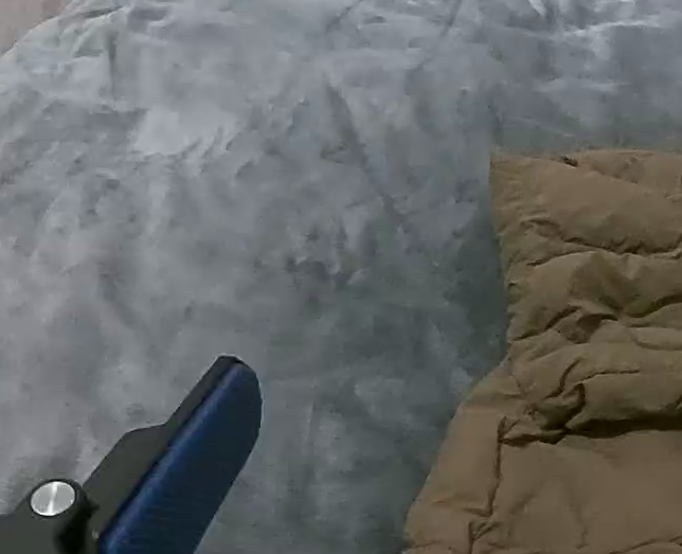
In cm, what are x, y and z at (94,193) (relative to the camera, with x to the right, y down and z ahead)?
(-16.9, -5.0, 41.9)

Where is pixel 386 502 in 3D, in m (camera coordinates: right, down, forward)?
(0.016, 0.102, 0.285)

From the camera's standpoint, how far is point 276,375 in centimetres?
33.0

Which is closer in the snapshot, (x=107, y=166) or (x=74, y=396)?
(x=74, y=396)

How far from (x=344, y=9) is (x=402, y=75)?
5.53 inches

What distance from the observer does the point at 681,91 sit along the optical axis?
0.59 meters

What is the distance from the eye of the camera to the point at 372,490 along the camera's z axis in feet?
0.95

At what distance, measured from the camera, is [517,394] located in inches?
11.93

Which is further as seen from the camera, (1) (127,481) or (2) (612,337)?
(2) (612,337)

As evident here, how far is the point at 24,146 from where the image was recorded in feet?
1.49

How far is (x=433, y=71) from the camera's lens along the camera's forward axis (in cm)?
55.0

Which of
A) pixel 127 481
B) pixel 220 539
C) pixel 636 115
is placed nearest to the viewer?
pixel 127 481

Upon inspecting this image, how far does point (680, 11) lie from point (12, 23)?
1442 mm

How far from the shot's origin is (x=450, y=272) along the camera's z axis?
0.39 meters

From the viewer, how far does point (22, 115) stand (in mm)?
483

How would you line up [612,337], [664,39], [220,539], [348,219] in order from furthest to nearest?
[664,39]
[348,219]
[612,337]
[220,539]

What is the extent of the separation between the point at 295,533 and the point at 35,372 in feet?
0.51

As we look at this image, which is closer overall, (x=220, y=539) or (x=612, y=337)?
(x=220, y=539)

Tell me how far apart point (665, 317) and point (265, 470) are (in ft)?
0.75

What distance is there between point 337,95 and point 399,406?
0.28 m

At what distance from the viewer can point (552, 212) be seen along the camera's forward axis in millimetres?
364

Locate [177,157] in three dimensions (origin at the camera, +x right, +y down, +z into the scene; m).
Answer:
(-0.119, -0.080, 0.451)

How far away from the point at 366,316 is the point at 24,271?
0.21m
